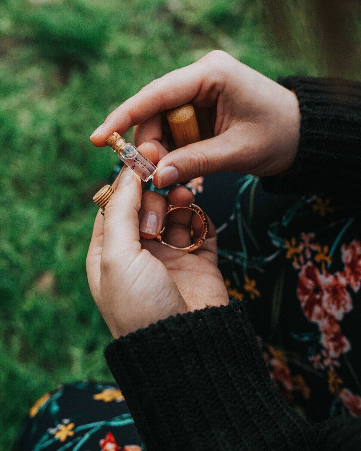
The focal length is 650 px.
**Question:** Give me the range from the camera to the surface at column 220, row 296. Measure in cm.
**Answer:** The camera is 40.8 centimetres from the surface at column 220, row 296.

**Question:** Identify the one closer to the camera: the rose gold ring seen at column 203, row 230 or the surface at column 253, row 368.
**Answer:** Should be the surface at column 253, row 368.

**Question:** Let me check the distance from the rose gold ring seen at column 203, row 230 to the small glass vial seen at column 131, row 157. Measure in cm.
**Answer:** It comes to 7.4 centimetres.

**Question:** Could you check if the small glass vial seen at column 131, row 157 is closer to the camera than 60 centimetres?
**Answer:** Yes

